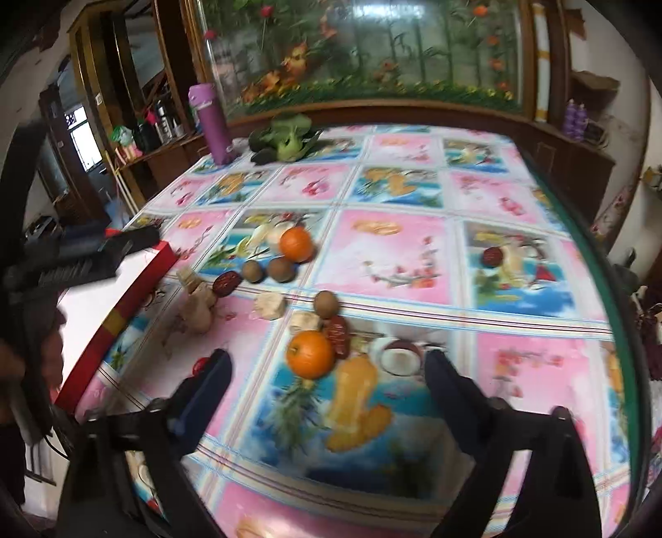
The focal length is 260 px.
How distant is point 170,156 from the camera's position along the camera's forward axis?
123.6 centimetres

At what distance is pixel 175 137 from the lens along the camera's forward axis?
1.32 m

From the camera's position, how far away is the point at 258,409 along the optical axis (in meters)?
0.15

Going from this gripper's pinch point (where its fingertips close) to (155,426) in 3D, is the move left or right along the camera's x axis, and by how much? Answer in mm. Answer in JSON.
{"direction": "left", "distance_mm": 56}

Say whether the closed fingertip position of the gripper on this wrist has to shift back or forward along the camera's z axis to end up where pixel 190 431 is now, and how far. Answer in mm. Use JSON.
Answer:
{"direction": "back", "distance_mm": 64}

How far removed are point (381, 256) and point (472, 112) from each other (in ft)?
3.85

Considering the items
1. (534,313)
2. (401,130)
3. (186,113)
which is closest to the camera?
(534,313)

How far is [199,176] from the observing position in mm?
505

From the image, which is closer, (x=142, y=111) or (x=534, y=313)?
(x=534, y=313)

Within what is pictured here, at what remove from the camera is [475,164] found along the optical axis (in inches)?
14.24

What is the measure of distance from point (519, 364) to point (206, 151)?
1.67 metres

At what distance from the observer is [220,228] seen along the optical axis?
1.049 feet

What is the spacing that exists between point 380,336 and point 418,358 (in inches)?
1.28

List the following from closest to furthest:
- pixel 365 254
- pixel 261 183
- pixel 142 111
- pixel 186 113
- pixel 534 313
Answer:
1. pixel 534 313
2. pixel 365 254
3. pixel 261 183
4. pixel 186 113
5. pixel 142 111

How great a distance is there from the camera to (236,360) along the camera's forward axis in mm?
182

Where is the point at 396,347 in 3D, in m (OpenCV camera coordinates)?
(0.048, 0.048, 0.173)

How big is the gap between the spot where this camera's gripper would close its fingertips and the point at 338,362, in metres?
0.05

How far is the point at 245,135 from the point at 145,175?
1.14 metres

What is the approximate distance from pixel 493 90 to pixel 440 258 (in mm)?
1292

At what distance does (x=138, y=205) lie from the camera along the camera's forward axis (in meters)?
1.68

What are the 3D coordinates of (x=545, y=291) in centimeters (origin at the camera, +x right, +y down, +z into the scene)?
(20.7, 1.1, 17.6)

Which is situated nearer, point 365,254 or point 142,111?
point 365,254

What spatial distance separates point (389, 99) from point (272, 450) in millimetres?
1349

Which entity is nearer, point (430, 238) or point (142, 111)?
point (430, 238)

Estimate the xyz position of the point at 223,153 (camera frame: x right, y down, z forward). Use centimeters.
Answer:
(-24.8, -29.8, 51.3)

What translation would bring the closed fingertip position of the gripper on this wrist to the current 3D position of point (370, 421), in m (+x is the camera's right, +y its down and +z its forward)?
(0.025, 0.051, 0.010)

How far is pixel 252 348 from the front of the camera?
187 mm
